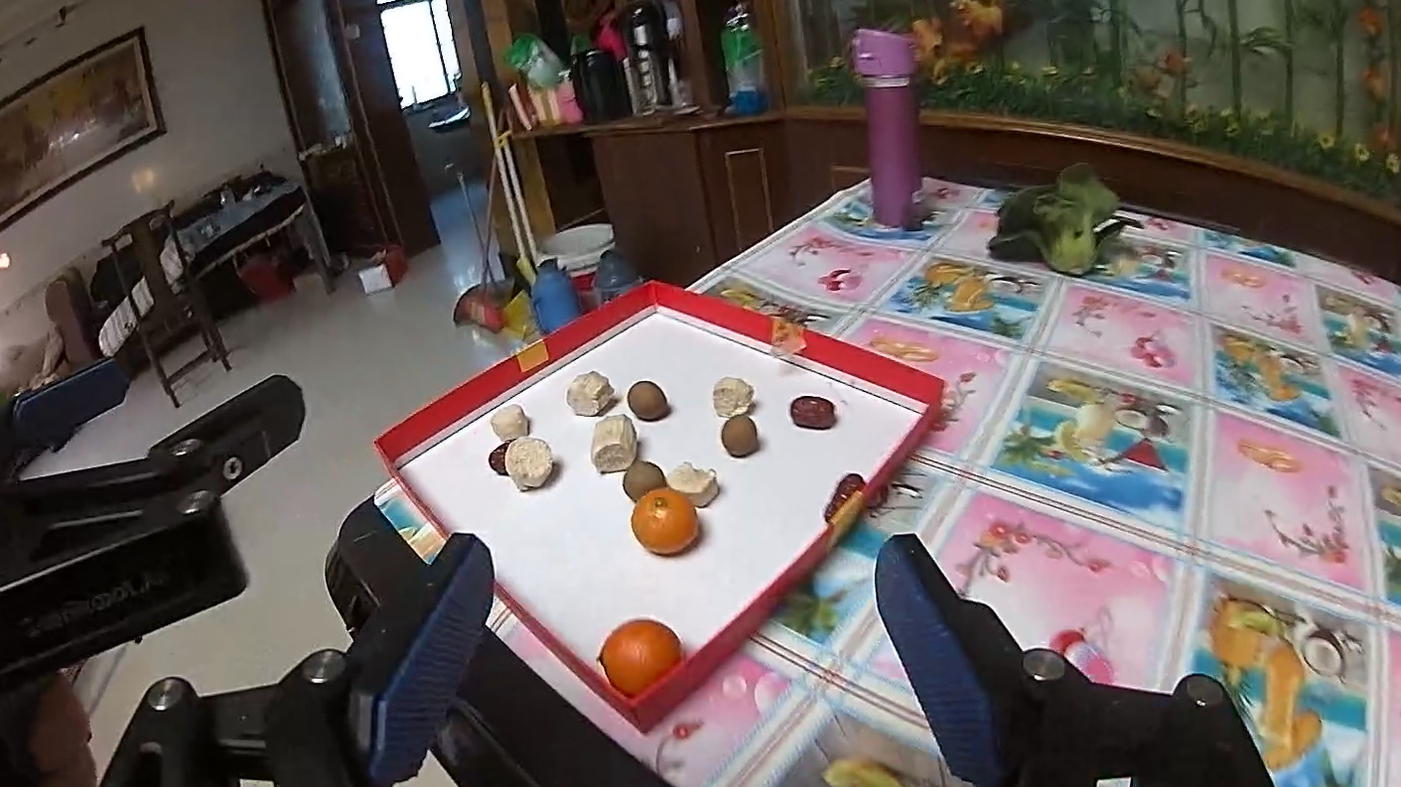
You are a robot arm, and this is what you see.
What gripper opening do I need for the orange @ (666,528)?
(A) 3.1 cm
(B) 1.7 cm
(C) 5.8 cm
A

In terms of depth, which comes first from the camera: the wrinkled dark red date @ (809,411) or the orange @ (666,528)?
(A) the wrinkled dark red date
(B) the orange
B

